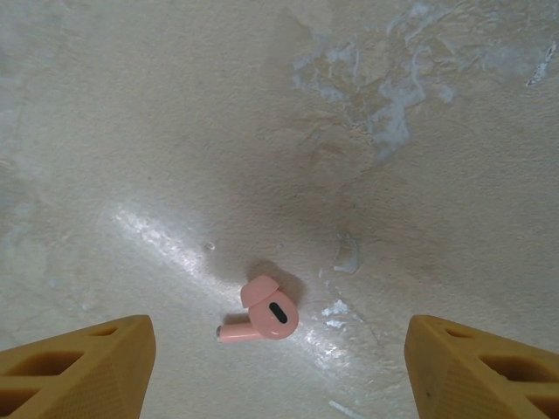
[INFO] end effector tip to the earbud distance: 2 centimetres
